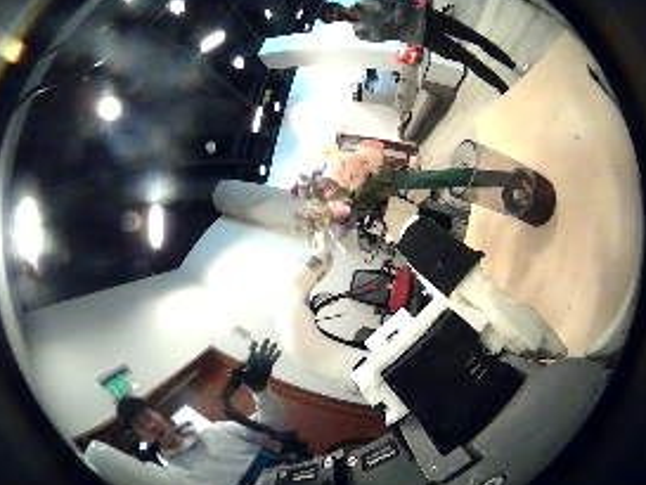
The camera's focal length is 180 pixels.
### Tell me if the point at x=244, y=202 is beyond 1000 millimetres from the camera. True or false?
True

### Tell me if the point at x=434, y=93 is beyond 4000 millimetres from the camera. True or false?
False

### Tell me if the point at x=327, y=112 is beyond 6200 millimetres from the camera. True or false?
False

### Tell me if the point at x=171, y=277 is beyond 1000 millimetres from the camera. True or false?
True

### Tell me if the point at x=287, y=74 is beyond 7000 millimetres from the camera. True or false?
False

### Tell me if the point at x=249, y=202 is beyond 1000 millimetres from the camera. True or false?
True

